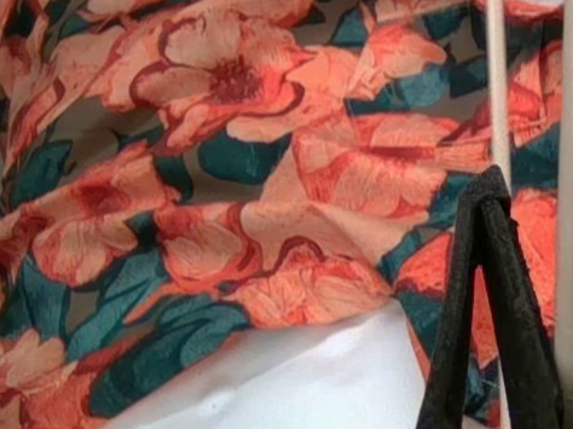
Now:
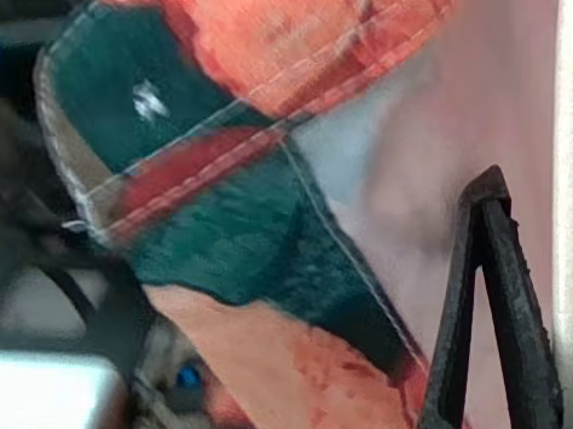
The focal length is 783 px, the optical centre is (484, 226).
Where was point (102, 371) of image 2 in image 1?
out of view
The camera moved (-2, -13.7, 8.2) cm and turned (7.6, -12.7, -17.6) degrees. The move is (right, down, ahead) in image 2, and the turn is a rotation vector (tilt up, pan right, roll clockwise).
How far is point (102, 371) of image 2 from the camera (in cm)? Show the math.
Match in image 1: out of view, so can't triangulate
Estimated depth ≈ 46.3 cm
